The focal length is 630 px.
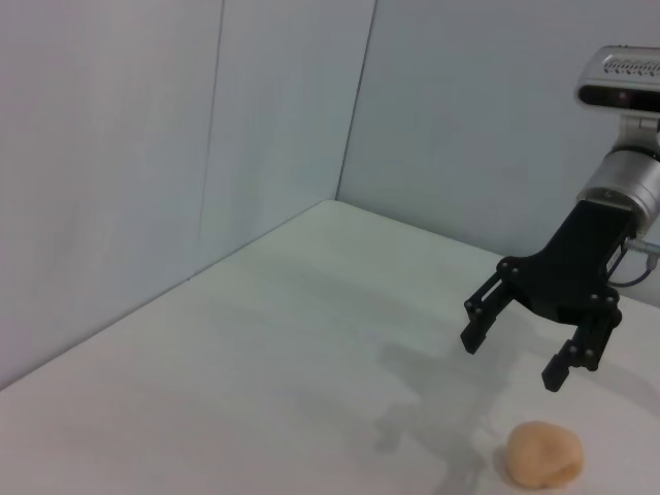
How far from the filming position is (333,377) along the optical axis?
59.8 cm

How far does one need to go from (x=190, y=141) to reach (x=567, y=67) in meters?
0.54

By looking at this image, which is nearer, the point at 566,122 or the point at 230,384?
the point at 230,384

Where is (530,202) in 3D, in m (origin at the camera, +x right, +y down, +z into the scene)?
(0.306, -0.070, 0.933)

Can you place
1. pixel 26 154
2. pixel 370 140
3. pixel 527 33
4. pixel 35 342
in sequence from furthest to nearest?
pixel 370 140 > pixel 527 33 > pixel 35 342 > pixel 26 154

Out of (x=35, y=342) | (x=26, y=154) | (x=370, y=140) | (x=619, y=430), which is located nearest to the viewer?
(x=26, y=154)

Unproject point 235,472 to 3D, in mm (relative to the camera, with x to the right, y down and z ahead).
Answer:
(-65, 167, 472)

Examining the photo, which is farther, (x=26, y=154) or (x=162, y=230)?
(x=162, y=230)

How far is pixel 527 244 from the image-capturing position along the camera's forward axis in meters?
0.95

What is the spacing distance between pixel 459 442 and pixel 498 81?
0.55 meters

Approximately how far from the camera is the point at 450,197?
3.215 ft

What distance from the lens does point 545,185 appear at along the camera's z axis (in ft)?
3.00

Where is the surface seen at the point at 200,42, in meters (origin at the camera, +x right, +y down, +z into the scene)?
(-0.112, -0.191, 0.581)

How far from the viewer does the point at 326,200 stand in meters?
1.02

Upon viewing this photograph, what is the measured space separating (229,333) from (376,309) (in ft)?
0.60

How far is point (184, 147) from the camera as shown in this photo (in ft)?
2.02

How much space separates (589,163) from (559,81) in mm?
120

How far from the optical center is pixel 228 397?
1.793 feet

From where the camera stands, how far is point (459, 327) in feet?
2.38

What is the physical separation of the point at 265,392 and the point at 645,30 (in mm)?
659

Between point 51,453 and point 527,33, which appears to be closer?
point 51,453

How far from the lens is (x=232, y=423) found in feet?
1.70

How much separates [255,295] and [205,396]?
0.18m
